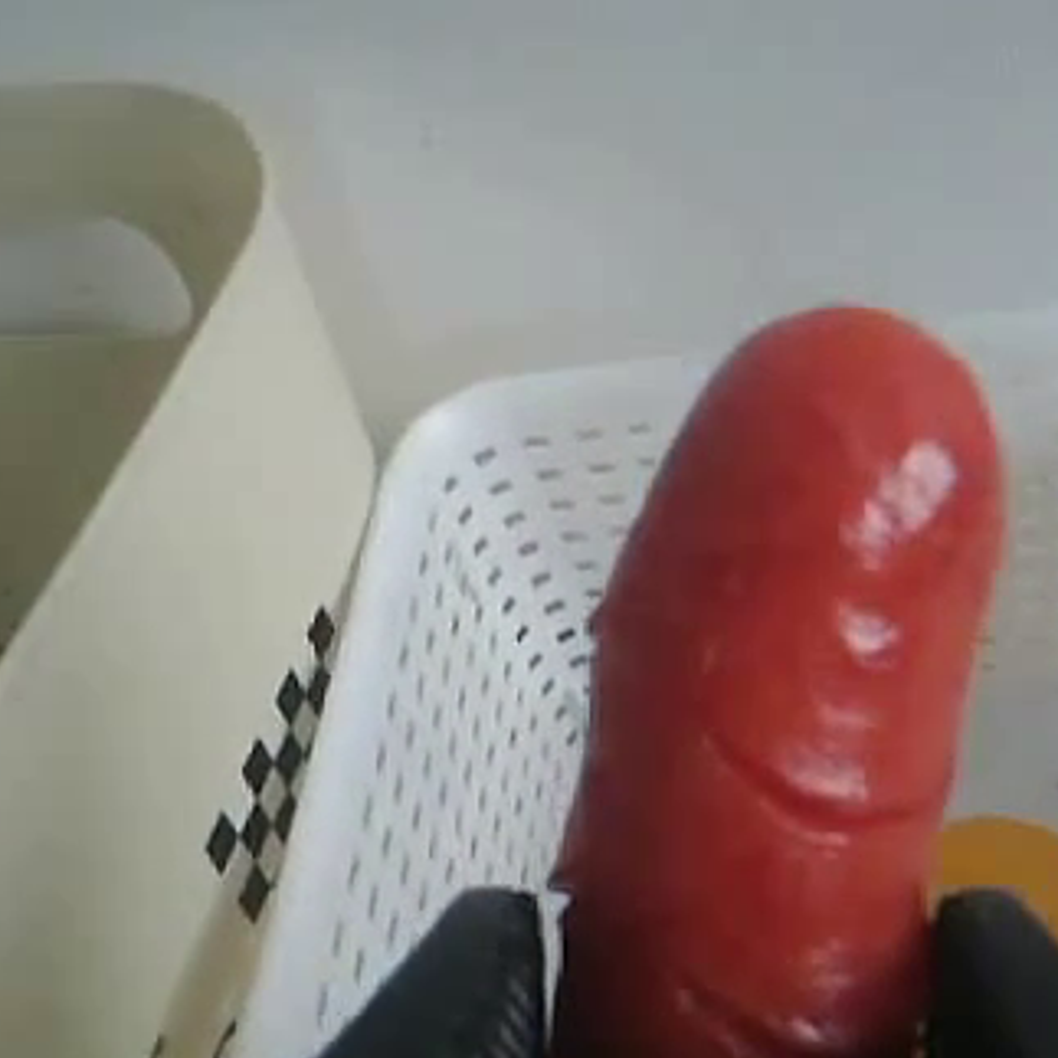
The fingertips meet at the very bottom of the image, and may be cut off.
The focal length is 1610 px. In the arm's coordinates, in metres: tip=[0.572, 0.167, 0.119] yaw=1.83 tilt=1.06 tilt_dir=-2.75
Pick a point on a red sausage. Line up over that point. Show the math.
Red sausage: pixel (784, 725)
Going straight down, the gripper lands at: (748, 1012)
Offset right in the picture: about 0.009 m
Offset up in the picture: about 0.005 m
Picture right, in the arm's axes = (cos(yaw), sin(yaw)) = (cos(1.83), sin(1.83)) = (-0.256, 0.967)
Picture up, in the arm's axes = (-sin(yaw), cos(yaw)) = (-0.967, -0.256)
Move = offset right * picture right + offset up * picture up = 0.009 * (-0.256, 0.967) + 0.005 * (-0.967, -0.256) = (-0.007, 0.007) m
Goal = tip + move = (0.572, 0.167) + (-0.007, 0.007) = (0.565, 0.174) m
Distance to move = sqrt((-0.007)^2 + 0.007^2) = 0.010 m
Lined up to begin with (within 0.02 m)? 0.010 < 0.02, so yes
